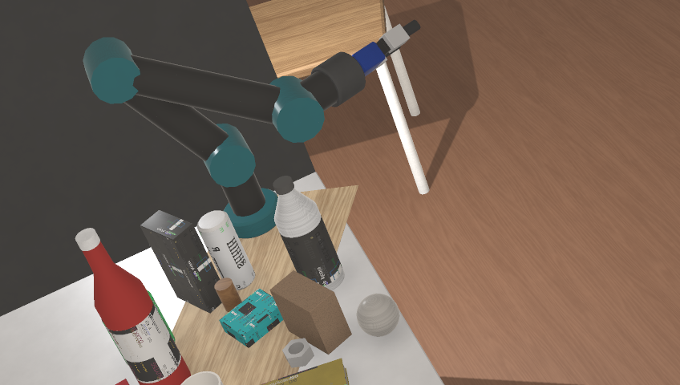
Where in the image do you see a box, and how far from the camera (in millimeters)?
(311, 311), 1777 millimeters

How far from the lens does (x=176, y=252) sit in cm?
192.3

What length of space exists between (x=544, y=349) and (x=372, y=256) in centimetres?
59.2

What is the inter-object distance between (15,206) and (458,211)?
125.5cm

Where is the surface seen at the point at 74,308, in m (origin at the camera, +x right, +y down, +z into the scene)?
(-0.456, 0.199, 2.122)

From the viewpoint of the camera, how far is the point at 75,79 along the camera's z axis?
7.023ft

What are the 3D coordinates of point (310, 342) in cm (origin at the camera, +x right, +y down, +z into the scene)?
(-4.4, 22.6, 185.2)

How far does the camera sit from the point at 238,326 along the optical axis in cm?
189.8

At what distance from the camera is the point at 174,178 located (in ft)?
7.528

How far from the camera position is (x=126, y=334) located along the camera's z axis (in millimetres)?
1781

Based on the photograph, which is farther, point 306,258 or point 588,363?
point 588,363

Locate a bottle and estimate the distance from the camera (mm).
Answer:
(132, 318), 1768 mm

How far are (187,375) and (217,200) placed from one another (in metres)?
0.542

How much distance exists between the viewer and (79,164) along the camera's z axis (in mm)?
2222

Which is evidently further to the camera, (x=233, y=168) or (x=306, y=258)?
(x=233, y=168)

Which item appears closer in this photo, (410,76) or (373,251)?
(373,251)

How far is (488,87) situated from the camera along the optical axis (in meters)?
3.524

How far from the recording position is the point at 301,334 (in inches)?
73.23

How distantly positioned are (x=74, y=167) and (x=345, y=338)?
673 millimetres
